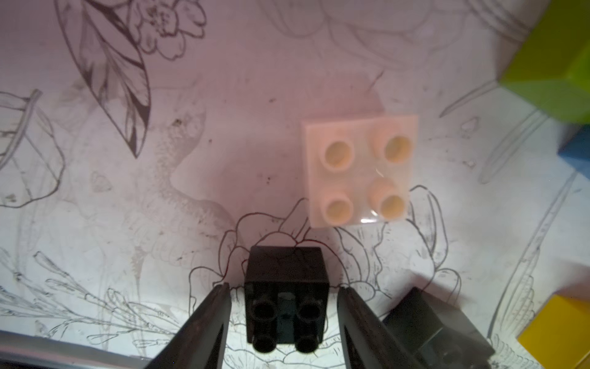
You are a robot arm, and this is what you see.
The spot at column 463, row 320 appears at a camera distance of 9.6 cm.
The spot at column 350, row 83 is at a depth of 7.2 cm.
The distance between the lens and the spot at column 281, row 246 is 9.3 cm.
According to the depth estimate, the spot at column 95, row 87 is 7.2 cm from the camera.
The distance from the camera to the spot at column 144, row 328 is 10.8 cm.
